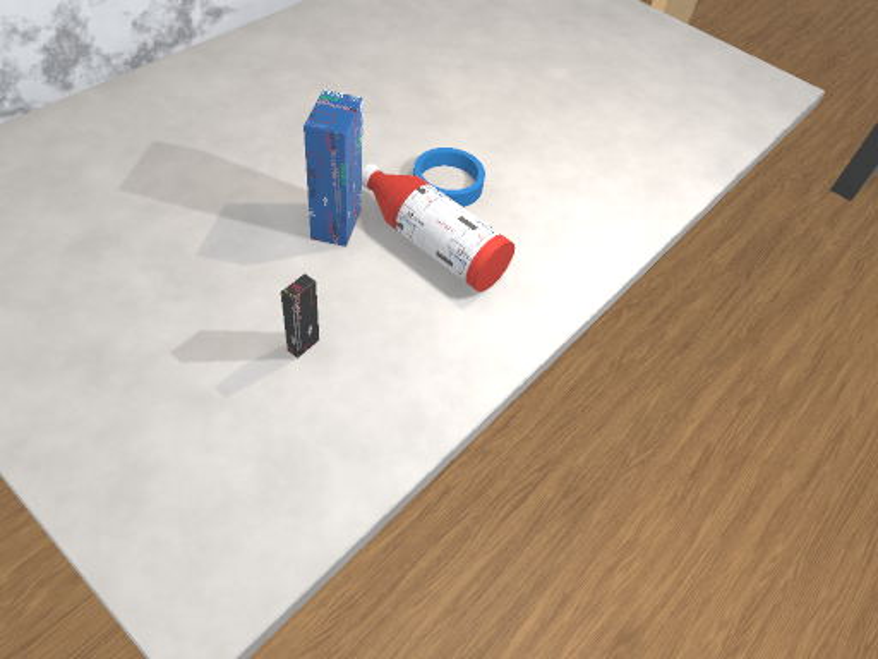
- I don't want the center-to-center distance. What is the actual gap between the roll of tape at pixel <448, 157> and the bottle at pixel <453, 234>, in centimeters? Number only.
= 1.6
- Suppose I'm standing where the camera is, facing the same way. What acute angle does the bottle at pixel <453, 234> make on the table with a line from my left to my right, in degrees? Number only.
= 43
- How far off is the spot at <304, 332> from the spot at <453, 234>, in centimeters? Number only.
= 20.1
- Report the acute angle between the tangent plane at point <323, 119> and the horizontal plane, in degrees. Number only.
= 1
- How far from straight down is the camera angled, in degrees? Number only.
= 38
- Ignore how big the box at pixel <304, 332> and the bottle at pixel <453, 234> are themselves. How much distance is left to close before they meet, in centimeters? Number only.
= 16.3
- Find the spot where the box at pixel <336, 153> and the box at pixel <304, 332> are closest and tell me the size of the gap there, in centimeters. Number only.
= 13.5
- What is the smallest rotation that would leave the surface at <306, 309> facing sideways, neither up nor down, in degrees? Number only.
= 0
